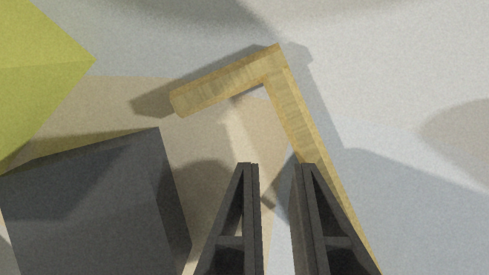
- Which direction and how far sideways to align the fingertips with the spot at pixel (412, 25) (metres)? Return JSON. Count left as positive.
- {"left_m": -0.034}
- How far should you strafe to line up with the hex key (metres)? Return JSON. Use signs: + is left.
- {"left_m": -0.003}
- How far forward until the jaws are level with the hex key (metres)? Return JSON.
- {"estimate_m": 0.012}
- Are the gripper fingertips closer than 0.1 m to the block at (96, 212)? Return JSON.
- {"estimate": true}
